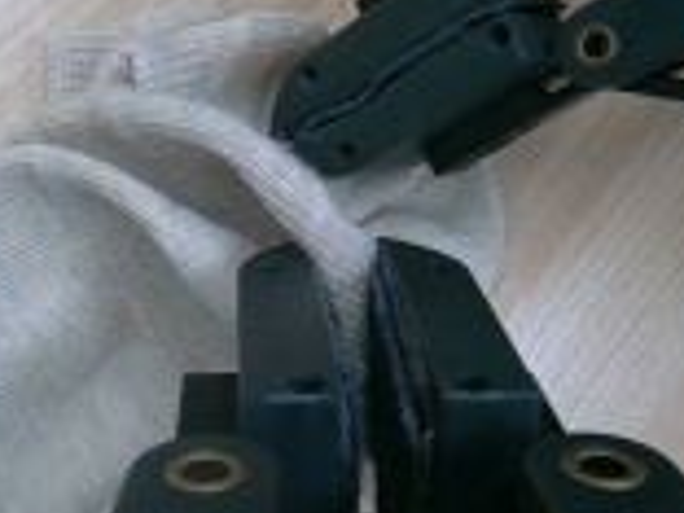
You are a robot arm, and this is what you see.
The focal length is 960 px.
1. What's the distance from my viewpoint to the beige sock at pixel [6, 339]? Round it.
About 12 centimeters.
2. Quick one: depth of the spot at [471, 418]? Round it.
About 8 centimeters.
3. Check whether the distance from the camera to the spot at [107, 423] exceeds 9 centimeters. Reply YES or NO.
YES.
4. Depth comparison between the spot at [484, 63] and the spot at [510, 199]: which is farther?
The spot at [510, 199].
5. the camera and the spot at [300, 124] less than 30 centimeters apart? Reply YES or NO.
YES.
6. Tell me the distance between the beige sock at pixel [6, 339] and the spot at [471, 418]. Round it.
About 7 centimeters.
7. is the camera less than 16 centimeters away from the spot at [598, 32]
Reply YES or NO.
YES.
